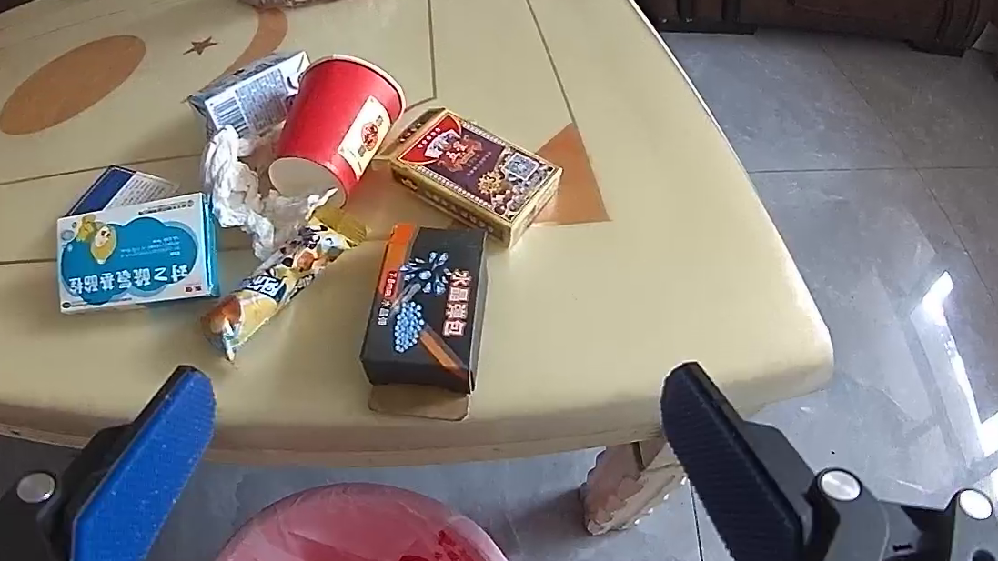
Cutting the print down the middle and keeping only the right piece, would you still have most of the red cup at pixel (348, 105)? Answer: No
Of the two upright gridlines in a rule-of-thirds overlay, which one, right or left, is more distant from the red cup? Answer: Right
